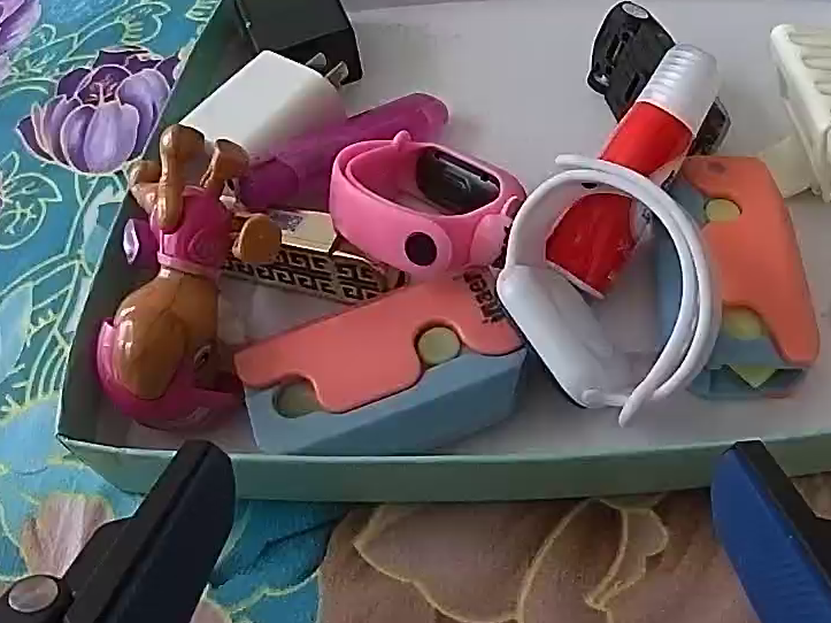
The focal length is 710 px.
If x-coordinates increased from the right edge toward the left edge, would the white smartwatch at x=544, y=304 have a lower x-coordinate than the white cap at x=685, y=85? No.
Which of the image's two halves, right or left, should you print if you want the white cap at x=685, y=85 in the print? Right.
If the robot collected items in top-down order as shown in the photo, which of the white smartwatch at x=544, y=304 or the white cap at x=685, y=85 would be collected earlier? The white cap.
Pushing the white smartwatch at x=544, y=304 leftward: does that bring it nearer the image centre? Yes.
